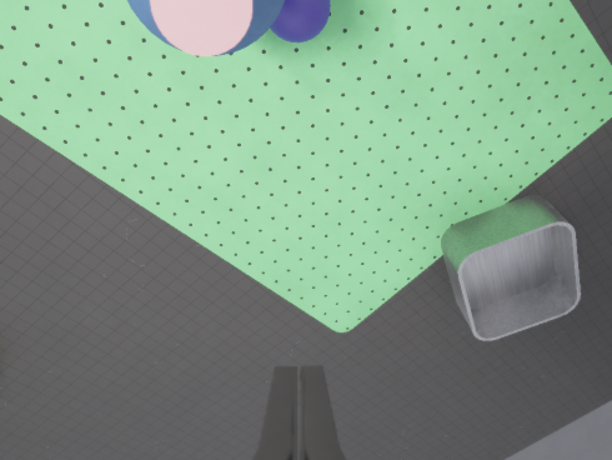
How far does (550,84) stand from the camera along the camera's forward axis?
16.98 inches

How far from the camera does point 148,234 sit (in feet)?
1.498

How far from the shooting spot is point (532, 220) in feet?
1.509

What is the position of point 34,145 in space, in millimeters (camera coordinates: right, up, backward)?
(-197, 61, -403)

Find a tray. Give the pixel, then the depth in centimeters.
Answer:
(512,269), 52.8 centimeters

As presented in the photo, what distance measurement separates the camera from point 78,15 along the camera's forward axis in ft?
1.182

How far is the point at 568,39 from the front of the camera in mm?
414

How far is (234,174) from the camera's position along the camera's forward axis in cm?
43.7

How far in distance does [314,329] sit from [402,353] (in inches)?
4.17

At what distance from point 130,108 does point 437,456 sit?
0.562 meters

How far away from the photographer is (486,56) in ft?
1.353

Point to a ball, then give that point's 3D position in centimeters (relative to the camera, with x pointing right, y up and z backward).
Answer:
[302,8], at (-0.2, 13.2, -33.6)

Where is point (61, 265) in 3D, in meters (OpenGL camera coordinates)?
(-0.205, -0.030, -0.462)

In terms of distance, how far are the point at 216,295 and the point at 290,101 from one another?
192 mm

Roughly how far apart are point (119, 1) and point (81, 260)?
0.693ft

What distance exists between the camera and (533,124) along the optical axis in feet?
1.472
